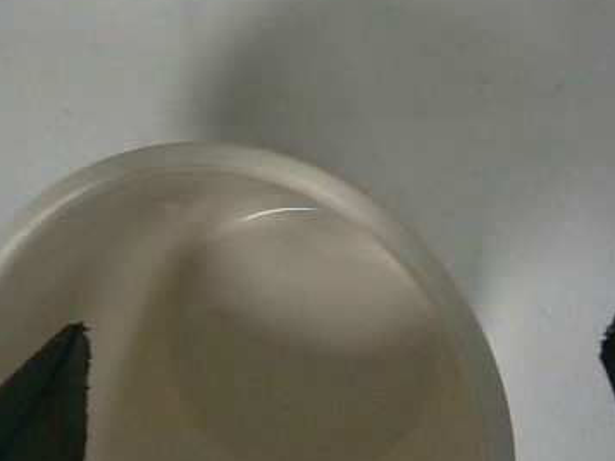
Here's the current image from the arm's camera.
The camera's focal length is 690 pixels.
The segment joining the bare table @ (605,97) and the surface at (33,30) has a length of 0.165 m.
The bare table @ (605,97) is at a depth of 0.177 m.
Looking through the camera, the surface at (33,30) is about 0.204 m away.
